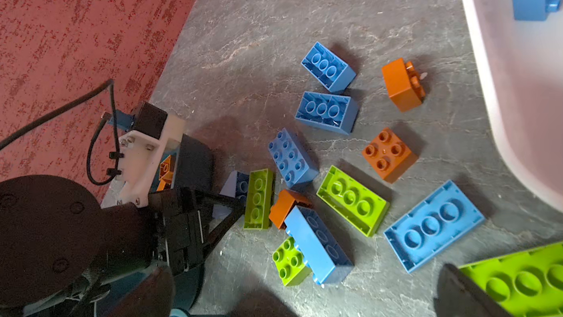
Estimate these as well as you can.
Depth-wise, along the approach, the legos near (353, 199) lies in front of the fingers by 13.0 cm.
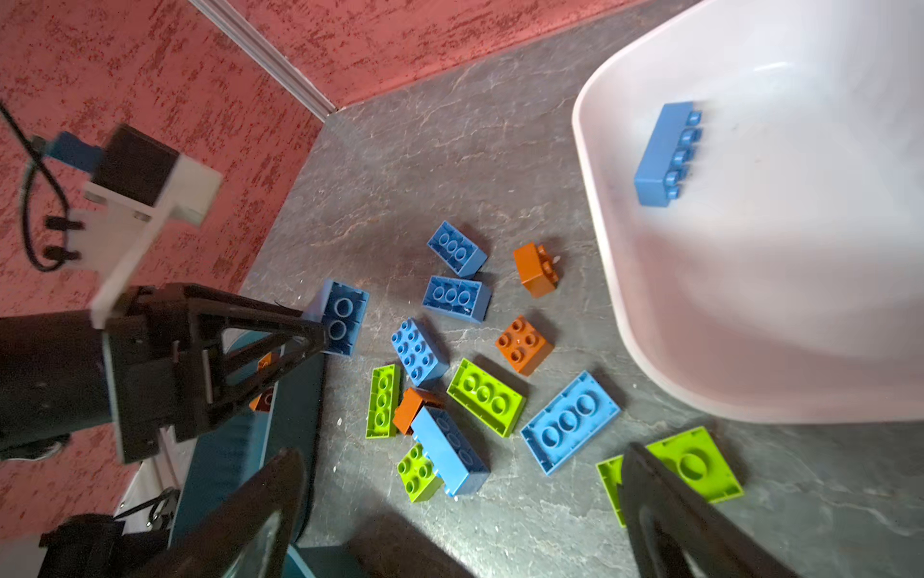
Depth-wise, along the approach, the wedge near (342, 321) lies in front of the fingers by 14.2 cm.
